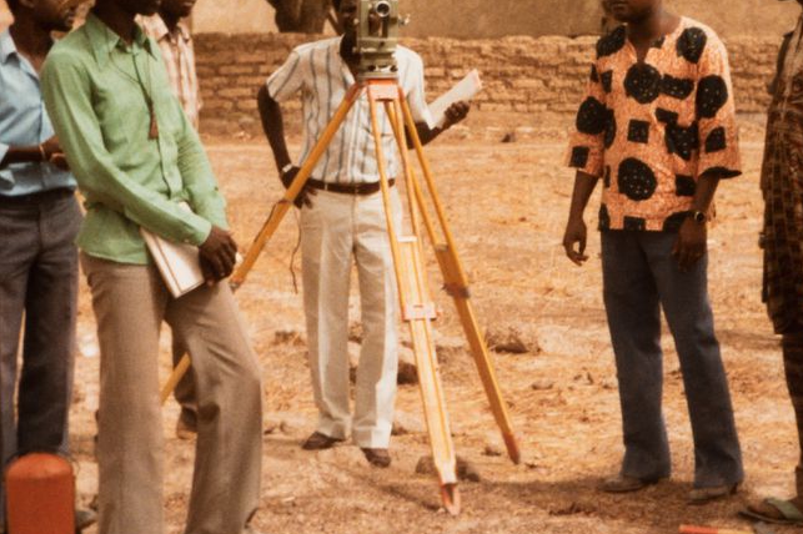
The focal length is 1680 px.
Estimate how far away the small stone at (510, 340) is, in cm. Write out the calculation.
Edges: (486, 339), (539, 339)
Real span ≈ 21.9 cm
Apparent span = 539 − 486 = 53 px
Distance from the camera = focal length × real span ÷ apparent span = 1680 × 21.9 ÷ 53 = 694.2 cm
